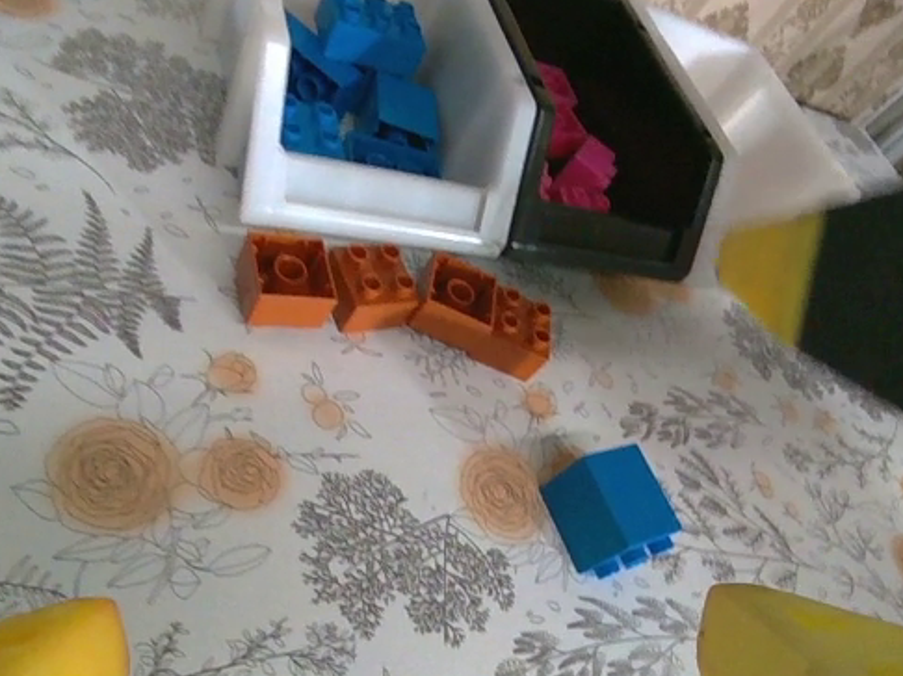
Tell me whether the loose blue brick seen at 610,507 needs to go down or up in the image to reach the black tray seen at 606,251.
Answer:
up
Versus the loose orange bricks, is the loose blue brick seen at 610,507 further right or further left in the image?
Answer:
right
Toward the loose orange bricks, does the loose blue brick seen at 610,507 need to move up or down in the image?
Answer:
up
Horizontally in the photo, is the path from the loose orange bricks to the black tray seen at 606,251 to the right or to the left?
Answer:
right
